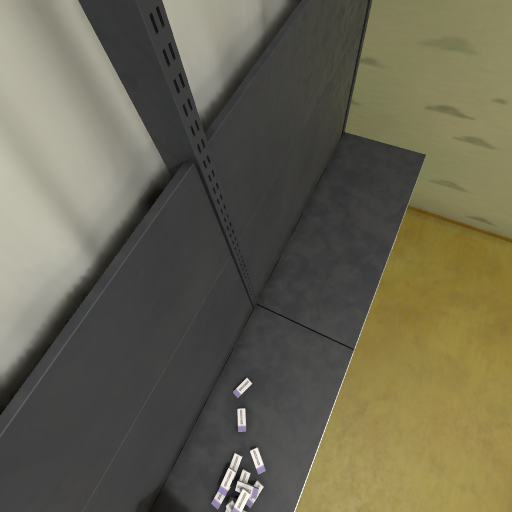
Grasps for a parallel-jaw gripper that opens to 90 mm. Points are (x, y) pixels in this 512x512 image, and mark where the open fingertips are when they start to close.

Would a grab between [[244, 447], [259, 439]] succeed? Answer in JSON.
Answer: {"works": false, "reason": "misses"}

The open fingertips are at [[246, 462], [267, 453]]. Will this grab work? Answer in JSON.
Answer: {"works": true}

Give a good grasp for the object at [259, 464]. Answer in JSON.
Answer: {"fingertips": [[249, 464], [265, 456]]}

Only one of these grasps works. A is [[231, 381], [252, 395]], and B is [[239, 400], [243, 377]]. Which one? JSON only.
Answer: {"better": "A", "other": "slips"}

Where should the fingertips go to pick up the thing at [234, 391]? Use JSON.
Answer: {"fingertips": [[236, 378], [249, 396]]}

